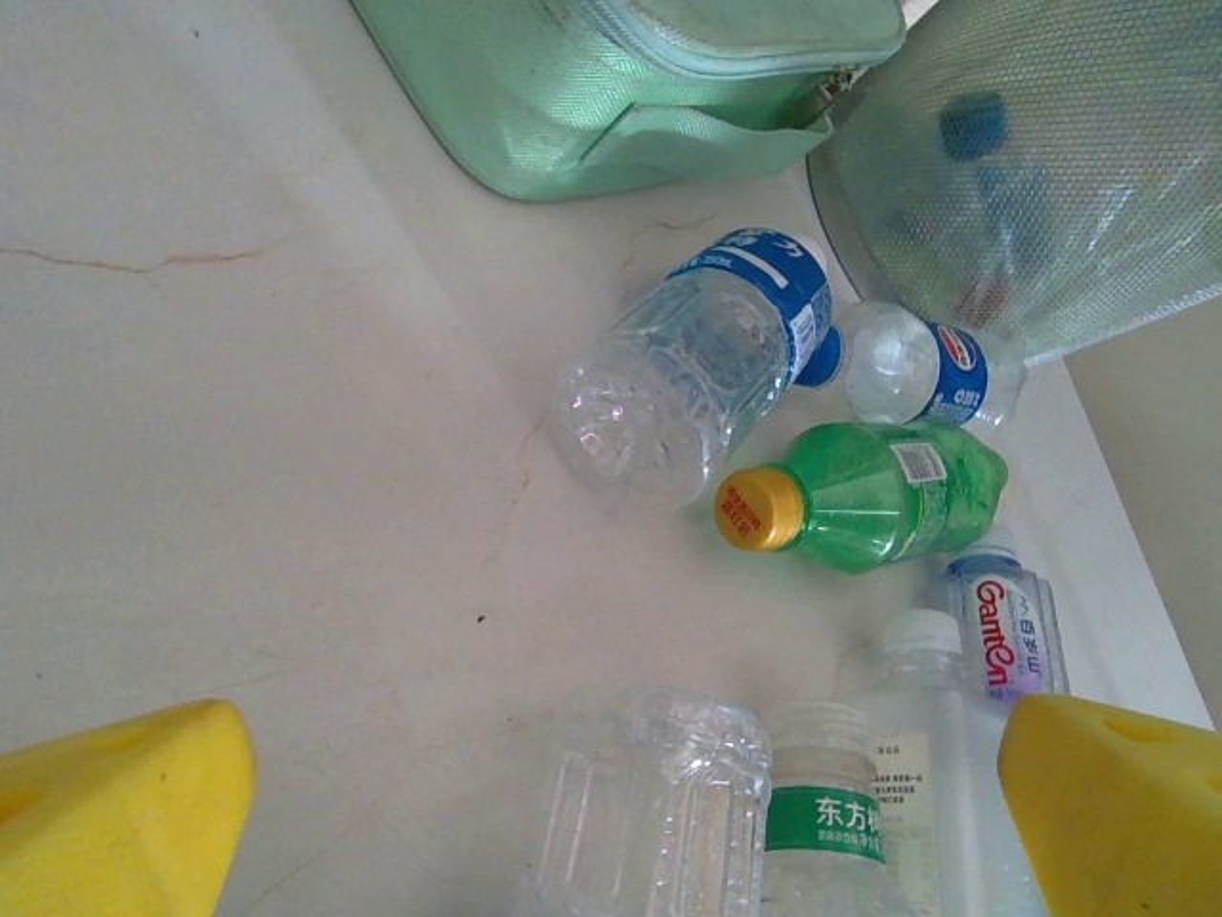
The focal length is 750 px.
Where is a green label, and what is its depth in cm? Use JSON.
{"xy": [808, 816], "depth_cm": 22.4}
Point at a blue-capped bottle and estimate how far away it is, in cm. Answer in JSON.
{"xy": [673, 386], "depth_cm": 23.0}
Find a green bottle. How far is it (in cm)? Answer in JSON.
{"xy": [863, 497], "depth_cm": 27.8}
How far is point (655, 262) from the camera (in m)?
0.337
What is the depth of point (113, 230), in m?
0.200
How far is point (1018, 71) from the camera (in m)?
0.350
